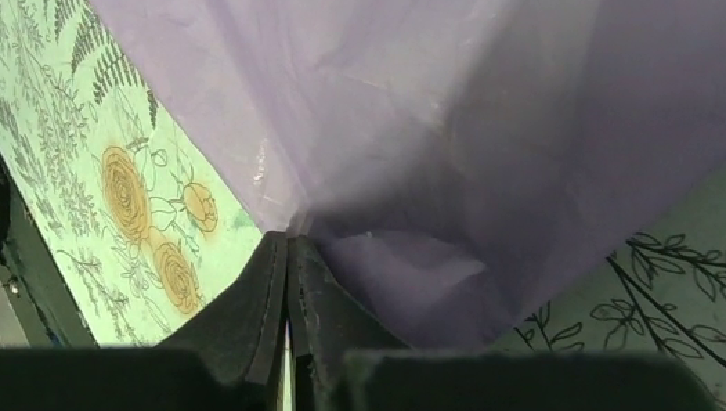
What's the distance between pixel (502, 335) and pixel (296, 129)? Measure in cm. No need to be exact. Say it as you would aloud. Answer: six centimetres
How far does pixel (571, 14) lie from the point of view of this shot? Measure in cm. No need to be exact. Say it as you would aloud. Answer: nine centimetres
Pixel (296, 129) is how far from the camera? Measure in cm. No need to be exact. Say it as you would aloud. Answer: fourteen centimetres
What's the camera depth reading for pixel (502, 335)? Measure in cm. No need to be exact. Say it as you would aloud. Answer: twelve centimetres
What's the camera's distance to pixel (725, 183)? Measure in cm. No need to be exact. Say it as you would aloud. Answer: eight centimetres
